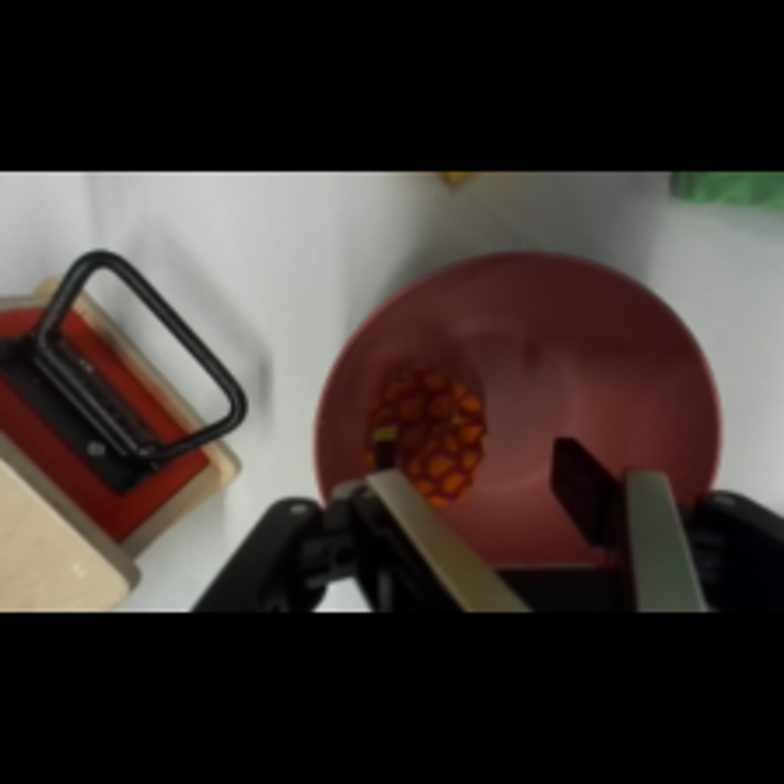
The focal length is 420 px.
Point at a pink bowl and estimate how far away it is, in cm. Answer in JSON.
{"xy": [554, 348], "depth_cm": 22.1}
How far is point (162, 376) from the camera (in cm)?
25.1
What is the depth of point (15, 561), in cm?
16.4
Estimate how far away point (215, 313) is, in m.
0.24
